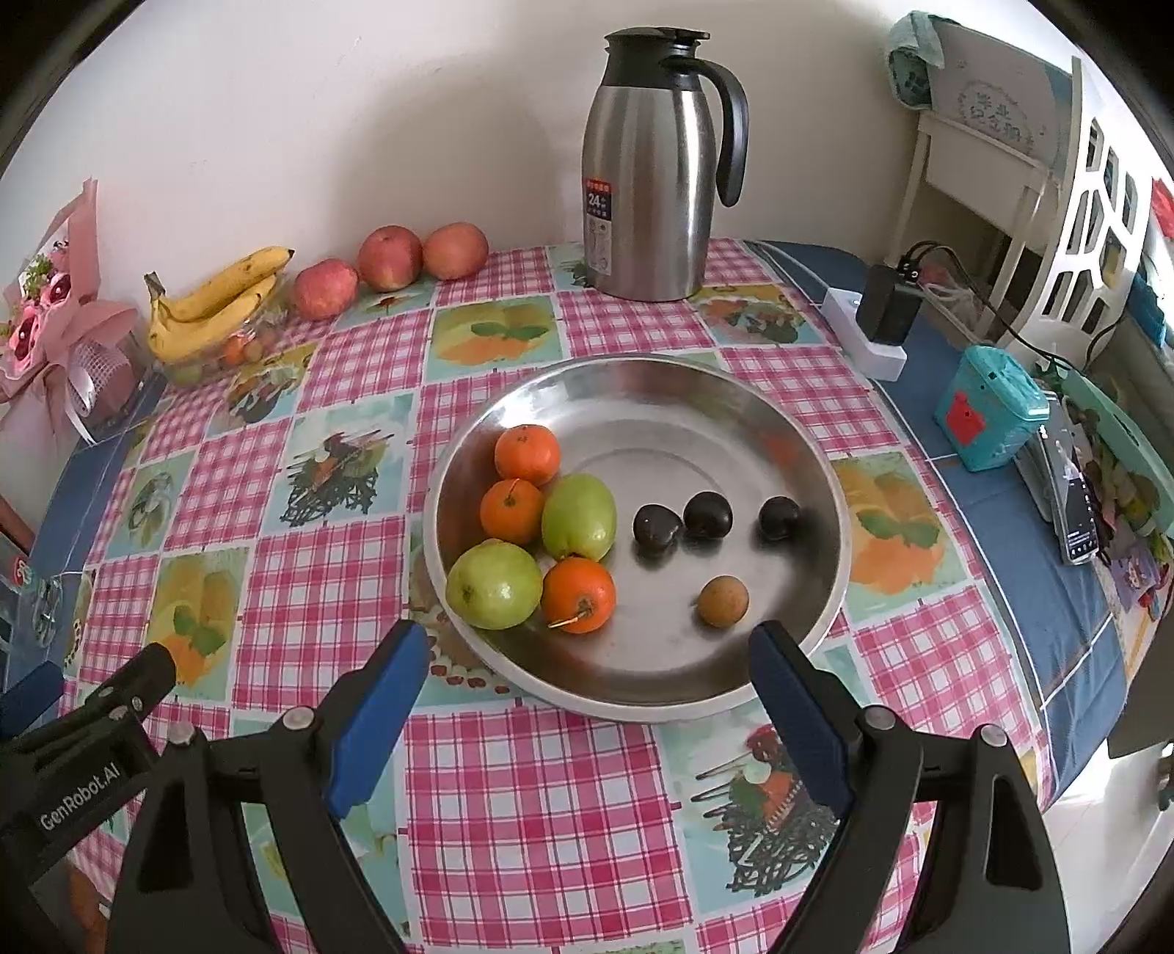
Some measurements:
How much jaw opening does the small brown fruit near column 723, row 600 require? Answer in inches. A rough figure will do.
1in
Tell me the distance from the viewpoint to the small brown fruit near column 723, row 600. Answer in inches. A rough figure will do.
8in
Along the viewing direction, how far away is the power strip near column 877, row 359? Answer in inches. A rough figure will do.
13in
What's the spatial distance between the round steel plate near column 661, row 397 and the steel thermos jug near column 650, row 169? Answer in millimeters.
211mm
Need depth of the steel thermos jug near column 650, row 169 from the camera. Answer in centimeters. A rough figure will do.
30cm
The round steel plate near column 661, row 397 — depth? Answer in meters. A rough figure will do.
0.31m
